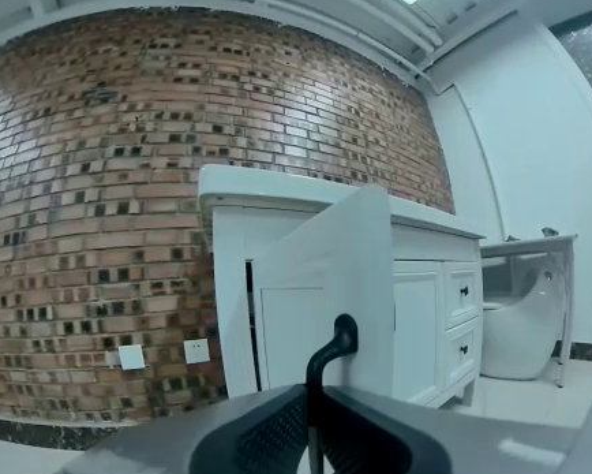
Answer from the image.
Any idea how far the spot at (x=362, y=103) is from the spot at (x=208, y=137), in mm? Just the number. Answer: 961
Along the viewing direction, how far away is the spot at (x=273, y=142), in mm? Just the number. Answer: 856
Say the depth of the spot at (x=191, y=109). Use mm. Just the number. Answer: 736
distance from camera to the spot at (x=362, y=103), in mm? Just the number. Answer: 1180
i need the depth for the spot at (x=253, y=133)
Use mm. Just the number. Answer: 826
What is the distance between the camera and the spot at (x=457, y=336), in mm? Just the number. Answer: 557
